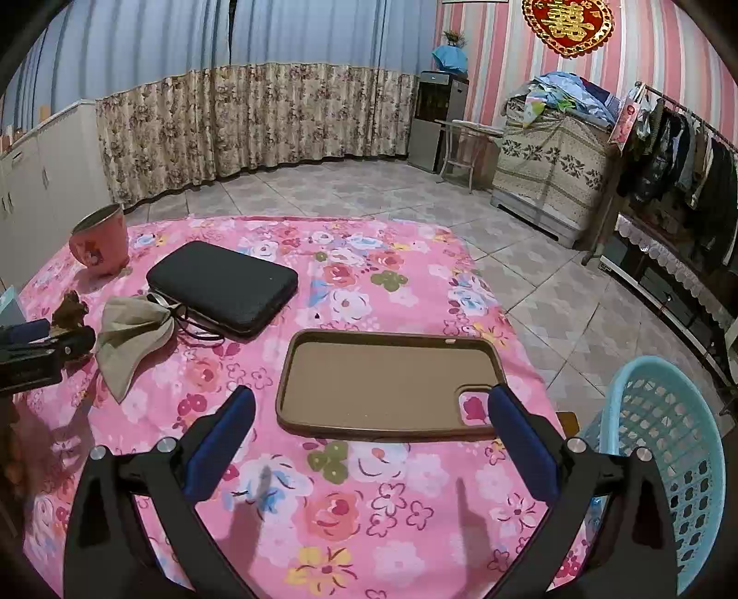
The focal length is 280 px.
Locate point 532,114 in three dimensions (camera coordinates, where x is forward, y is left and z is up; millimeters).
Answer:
(1331, -1058, 1230)

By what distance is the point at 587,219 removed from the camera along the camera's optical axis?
1.430 metres

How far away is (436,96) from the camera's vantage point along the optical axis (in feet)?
6.843

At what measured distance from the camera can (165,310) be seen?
6.95 inches

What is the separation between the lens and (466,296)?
252mm

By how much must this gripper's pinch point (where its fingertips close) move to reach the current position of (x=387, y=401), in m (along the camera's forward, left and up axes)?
(0.039, -0.010, -0.025)

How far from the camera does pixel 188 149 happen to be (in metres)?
1.569

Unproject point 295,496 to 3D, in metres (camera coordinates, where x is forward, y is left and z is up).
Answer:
(0.119, 0.039, -0.101)

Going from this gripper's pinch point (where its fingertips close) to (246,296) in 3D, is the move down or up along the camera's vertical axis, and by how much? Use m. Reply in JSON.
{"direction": "up", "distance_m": 0.042}

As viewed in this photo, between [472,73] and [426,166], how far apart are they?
1101mm

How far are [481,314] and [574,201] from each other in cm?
179.8

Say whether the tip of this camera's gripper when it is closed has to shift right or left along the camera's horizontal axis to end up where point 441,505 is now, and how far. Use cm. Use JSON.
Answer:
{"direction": "right", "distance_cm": 3.7}

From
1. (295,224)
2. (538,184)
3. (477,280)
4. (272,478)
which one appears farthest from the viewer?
(538,184)

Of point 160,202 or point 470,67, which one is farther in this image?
point 470,67

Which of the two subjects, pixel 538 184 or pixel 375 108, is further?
pixel 375 108

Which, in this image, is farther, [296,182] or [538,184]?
[296,182]

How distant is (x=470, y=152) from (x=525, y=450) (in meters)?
2.685

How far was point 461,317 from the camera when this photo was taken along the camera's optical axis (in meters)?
0.229

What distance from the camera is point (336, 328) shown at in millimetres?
212

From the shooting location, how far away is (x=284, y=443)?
0.466 ft

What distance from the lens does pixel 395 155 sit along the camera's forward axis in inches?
107.42

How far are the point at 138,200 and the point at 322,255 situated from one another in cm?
224.6

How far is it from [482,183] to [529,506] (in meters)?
2.587

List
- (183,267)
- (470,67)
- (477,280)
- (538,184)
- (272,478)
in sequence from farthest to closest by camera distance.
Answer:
1. (470,67)
2. (538,184)
3. (477,280)
4. (183,267)
5. (272,478)

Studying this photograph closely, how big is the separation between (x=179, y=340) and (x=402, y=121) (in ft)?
9.680

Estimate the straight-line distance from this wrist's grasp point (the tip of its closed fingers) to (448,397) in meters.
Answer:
0.071

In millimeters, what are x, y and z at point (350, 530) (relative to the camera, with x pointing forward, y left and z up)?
(106, 10, -112)
